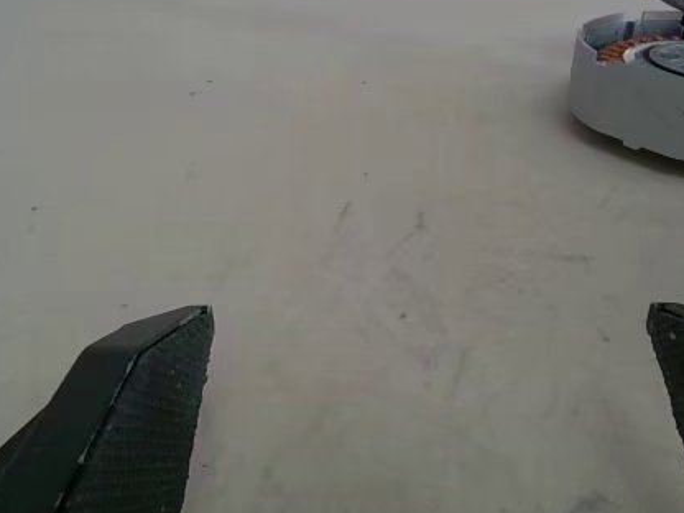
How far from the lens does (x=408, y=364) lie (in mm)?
135

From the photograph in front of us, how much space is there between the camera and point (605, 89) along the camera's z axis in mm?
207

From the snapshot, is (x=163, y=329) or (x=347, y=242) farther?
(x=347, y=242)

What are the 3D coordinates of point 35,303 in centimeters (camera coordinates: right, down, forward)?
(-7.2, 1.1, 15.3)

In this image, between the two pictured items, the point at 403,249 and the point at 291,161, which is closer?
the point at 403,249

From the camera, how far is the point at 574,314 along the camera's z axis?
147 millimetres

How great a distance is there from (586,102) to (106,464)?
0.20 metres

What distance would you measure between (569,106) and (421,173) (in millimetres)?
71

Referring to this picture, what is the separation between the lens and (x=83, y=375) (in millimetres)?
74

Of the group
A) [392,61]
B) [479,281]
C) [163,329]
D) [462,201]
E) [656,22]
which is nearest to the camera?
[163,329]

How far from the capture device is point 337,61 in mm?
300

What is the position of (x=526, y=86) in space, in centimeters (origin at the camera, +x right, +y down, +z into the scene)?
(7.8, -7.2, 27.1)

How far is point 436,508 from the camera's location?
0.11m

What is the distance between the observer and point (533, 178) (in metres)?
0.20

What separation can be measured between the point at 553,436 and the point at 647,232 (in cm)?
8.2

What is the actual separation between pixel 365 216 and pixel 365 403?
0.233ft

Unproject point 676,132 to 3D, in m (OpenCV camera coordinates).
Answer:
(0.102, -0.038, 0.193)

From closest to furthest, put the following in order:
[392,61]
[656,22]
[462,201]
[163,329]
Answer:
[163,329]
[462,201]
[656,22]
[392,61]

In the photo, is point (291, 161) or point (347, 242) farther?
point (291, 161)

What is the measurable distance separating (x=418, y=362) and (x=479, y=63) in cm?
20.1

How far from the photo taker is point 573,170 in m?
0.21

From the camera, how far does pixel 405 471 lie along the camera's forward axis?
0.372 feet
